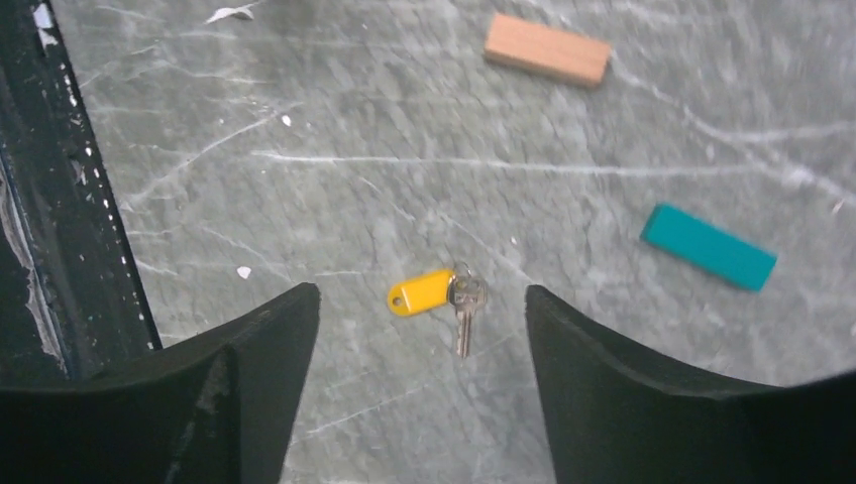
Would a robot that believes the teal block at <709, 247> is further right than the yellow-tagged key at <440, 296> in this view be mistaken?
no
Turn this picture through a half turn: is the teal block at <709, 247> then on the left or right of it?
left
